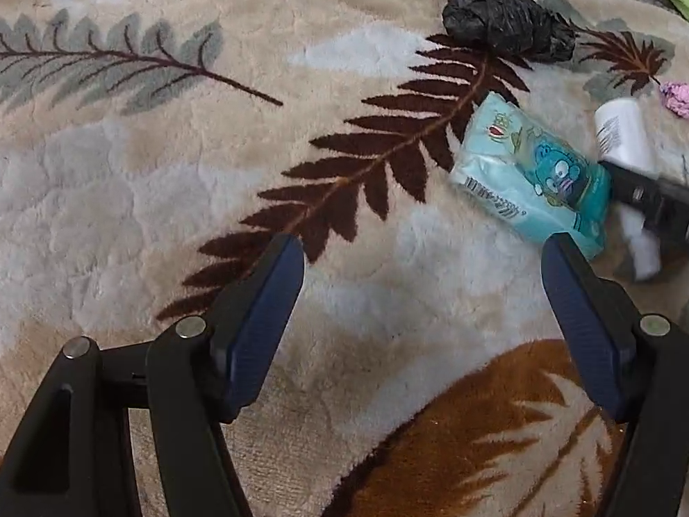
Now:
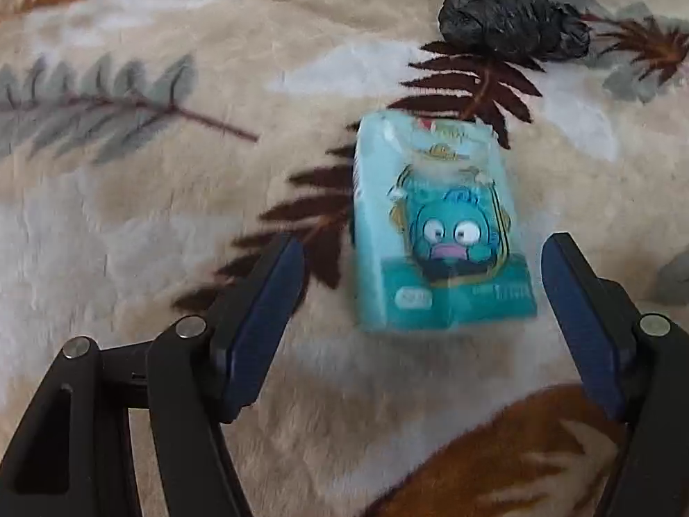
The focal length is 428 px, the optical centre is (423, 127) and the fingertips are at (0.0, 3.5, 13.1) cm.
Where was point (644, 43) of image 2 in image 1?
[621, 55]
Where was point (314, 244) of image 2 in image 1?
[333, 202]
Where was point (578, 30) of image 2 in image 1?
[567, 36]
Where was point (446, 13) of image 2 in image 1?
[450, 10]
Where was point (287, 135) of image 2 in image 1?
[309, 103]
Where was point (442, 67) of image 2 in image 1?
[444, 57]
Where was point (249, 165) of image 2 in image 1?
[274, 127]
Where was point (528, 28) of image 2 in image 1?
[525, 30]
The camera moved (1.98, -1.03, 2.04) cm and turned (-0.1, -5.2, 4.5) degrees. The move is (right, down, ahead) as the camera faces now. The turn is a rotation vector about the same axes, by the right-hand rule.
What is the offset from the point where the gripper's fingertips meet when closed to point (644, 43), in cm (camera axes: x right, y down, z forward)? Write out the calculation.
Match in image 1: (621, 55)
Lens distortion: too large to triangulate
Depth by eye: about 27.2 cm
Right of the camera: about 15.8 cm
Down from the camera: about -6.0 cm
Offset = (right, down, depth) - fingertips = (15.8, -6.0, 27.2) - (0.0, 3.5, 13.1) = (15.8, -9.5, 14.1) cm
Between the fingers? no
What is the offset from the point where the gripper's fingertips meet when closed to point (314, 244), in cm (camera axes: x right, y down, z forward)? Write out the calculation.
Match in image 1: (333, 202)
Lens distortion: small
Without the rotation = (333, 202) rotated by (0.1, 5.2, -4.5) degrees = (379, 205)
Parallax in x = 379 - 314 = 65 px
Pixels from centre = 379 - 423 = -44 px
Depth = (focal length * move right - pixels from centre * move ahead) / parallax = (428 * 1.98 - (-44) * 2.04) / 65 = (847.44 - (-89.76)) / 65 = 937.2 / 65 = 14.4 cm
Right of the camera: about -3.8 cm
Down from the camera: about 4.1 cm
Offset = (right, down, depth) - fingertips = (-3.8, 4.1, 14.4) - (0.0, 3.5, 13.1) = (-3.8, 0.6, 1.3) cm
Between the fingers? maybe
